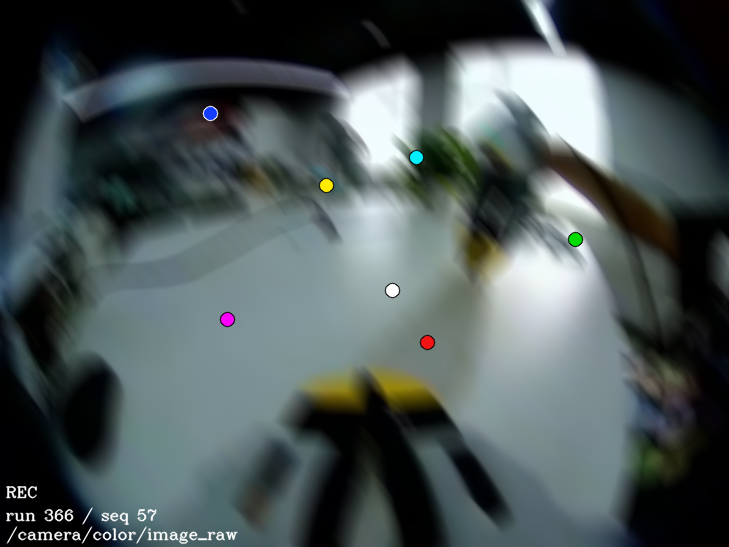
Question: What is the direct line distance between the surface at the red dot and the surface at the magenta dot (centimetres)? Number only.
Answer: 19.9

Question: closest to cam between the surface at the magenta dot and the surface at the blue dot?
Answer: surface at the magenta dot

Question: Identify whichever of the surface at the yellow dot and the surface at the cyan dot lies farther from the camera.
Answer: surface at the yellow dot

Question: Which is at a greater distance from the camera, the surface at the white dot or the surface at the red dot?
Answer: surface at the white dot

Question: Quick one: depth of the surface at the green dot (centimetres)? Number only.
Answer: 83.0

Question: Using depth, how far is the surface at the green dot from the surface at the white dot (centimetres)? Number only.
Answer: 111.0

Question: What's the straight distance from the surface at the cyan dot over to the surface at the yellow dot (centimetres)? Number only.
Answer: 223.7

